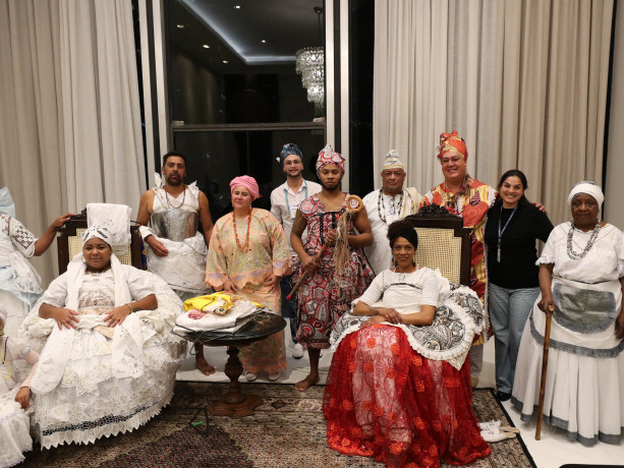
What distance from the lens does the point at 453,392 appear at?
2.60m

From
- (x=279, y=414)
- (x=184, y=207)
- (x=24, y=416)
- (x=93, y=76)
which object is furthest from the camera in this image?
(x=93, y=76)

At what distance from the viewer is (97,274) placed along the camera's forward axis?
3.23 m

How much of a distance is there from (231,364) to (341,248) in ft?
3.51

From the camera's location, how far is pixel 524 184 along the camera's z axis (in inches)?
127

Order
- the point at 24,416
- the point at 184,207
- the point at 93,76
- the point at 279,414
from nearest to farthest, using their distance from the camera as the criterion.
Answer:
the point at 24,416
the point at 279,414
the point at 184,207
the point at 93,76

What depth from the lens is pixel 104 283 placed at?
3213mm

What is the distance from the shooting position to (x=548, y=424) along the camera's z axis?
9.71ft

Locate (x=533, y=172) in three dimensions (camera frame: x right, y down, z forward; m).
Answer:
(2.06, -0.57, 4.54)

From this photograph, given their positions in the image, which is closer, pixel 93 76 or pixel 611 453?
pixel 611 453

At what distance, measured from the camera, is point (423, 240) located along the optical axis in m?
3.36

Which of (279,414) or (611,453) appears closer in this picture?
(611,453)

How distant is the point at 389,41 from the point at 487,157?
4.78 feet

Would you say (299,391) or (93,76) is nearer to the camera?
(299,391)

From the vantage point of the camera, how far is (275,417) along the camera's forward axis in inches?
125

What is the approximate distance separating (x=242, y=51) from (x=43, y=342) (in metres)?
3.54

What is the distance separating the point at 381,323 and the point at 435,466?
794 mm

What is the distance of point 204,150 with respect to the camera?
216 inches

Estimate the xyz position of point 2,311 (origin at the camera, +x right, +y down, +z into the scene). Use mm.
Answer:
(-1636, 415, 2713)

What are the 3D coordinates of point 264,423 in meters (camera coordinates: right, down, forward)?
(-0.29, 1.18, 3.09)

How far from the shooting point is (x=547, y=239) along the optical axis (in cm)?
314

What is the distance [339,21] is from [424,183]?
6.06 feet

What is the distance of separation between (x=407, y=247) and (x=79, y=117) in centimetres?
385
